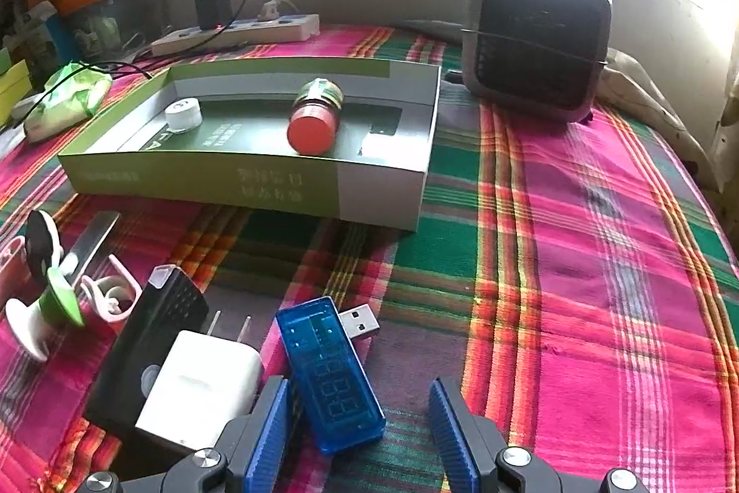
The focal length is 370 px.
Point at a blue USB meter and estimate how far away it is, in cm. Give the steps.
Position in the image: (344, 414)
Endpoints: (295, 387), (359, 363)
Size in the image = sqrt((359 - 295)^2 + (387 - 363)^2) = 68 px
Physical size: about 2.2 cm
Distance from the camera = focal length * physical size / size in the image = 370 * 2.2 / 68 = 12.0 cm
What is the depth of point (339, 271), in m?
0.160
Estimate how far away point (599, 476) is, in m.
0.102
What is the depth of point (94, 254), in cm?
16.2
